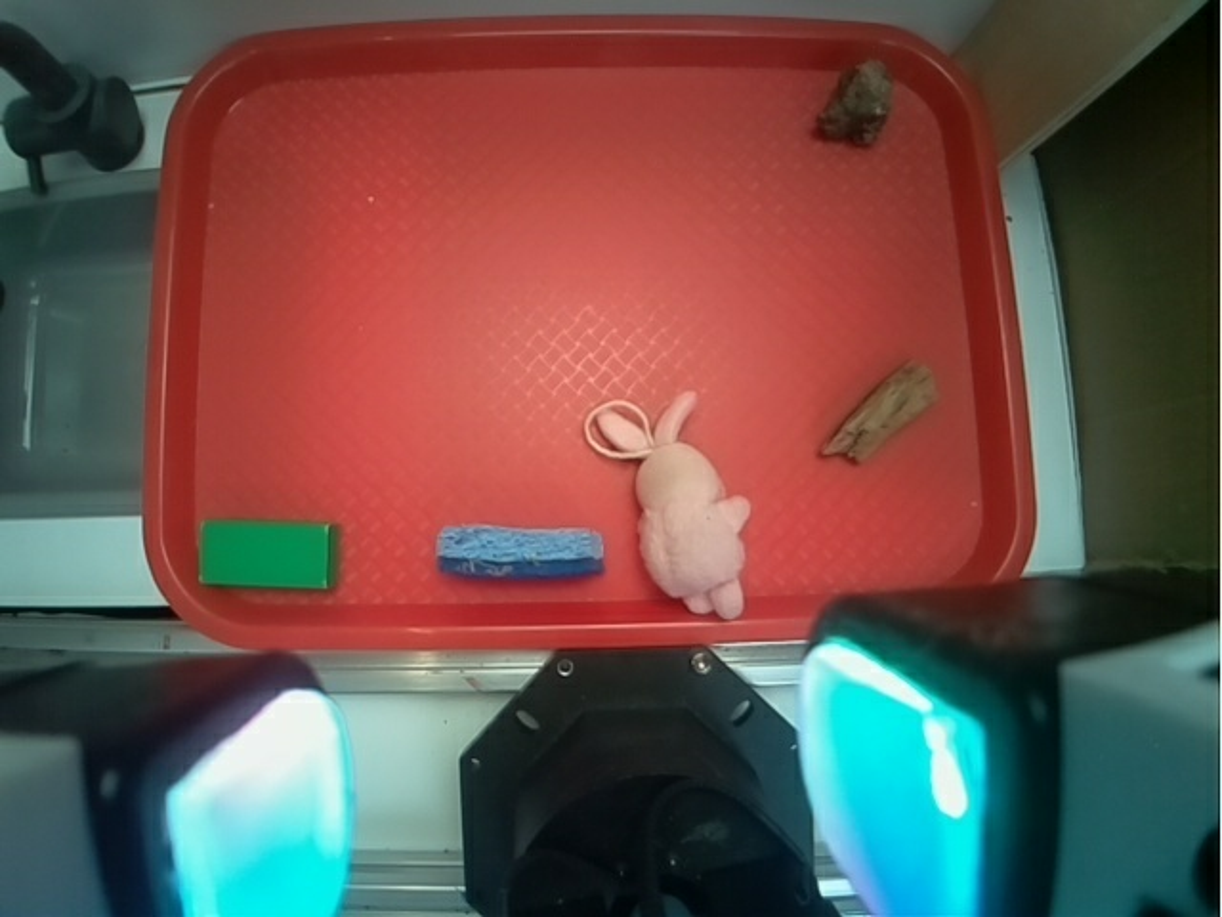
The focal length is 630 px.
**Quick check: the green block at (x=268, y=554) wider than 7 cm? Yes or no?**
No

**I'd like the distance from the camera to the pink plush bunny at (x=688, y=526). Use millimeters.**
279 mm

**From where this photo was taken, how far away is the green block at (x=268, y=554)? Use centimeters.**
29.1 cm

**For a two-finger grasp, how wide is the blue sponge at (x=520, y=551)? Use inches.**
0.9 in

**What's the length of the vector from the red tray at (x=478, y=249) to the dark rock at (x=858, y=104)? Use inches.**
8.1 in

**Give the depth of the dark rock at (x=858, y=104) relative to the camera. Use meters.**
0.306 m

